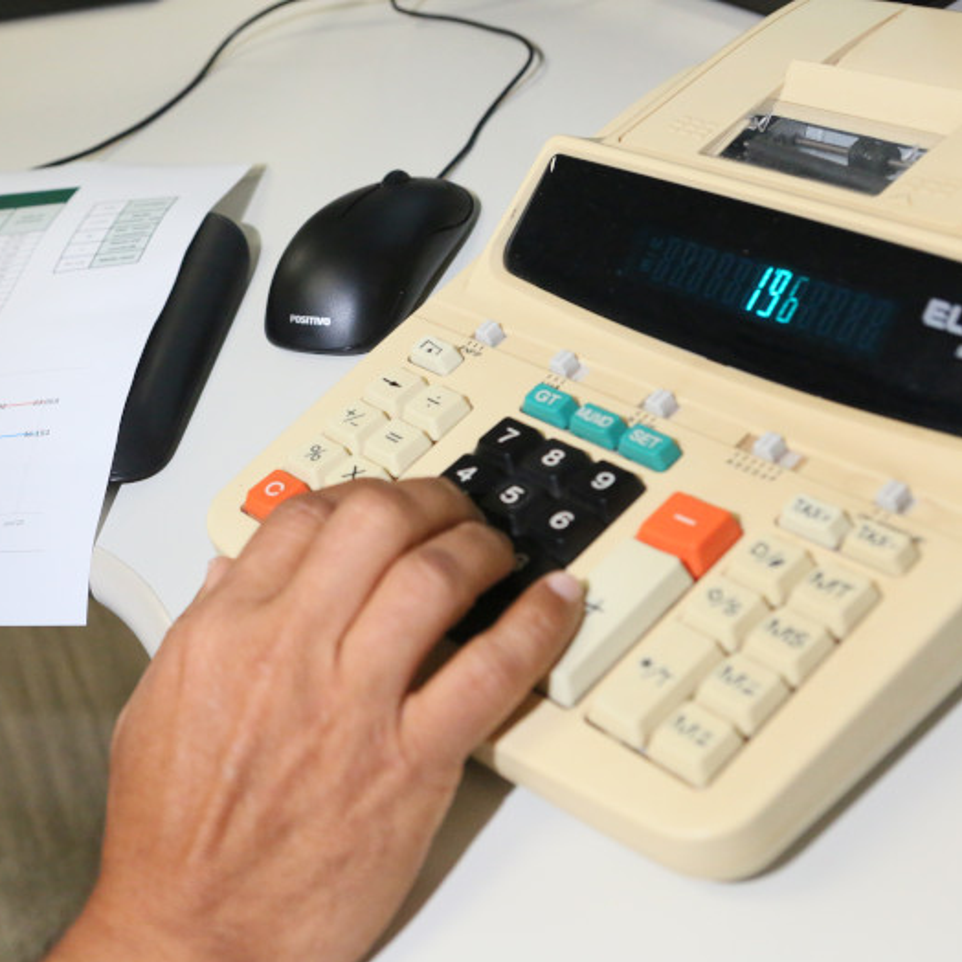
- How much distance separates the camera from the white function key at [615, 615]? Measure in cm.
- 35.7 centimeters
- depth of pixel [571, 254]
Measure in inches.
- 17.3 inches
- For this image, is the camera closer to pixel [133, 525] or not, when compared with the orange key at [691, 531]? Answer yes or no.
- no
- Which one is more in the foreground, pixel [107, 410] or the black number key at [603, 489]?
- the black number key at [603, 489]
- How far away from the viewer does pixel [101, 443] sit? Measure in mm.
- 479 millimeters
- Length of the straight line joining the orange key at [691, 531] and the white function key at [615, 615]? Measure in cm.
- 2.7 centimeters
